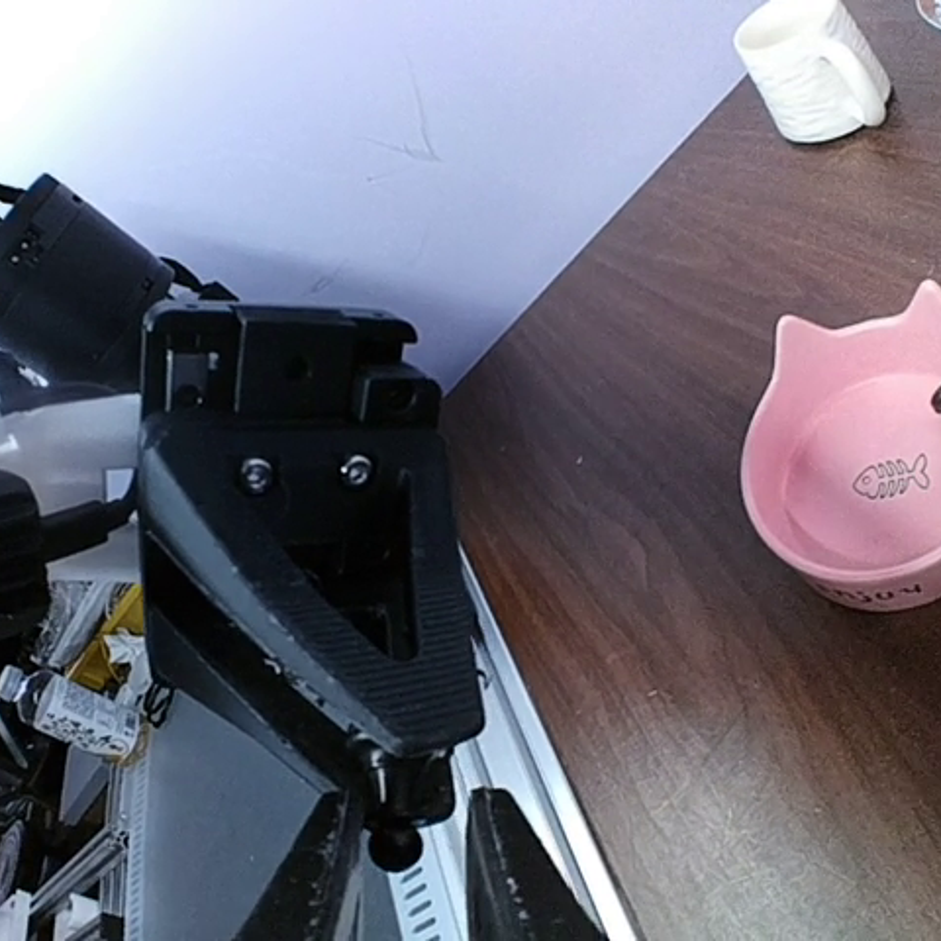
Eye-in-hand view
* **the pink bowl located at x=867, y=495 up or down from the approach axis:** down
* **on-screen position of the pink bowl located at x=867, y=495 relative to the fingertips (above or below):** above
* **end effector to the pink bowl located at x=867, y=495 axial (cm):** 15.5
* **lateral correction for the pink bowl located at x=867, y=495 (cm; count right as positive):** 20.0
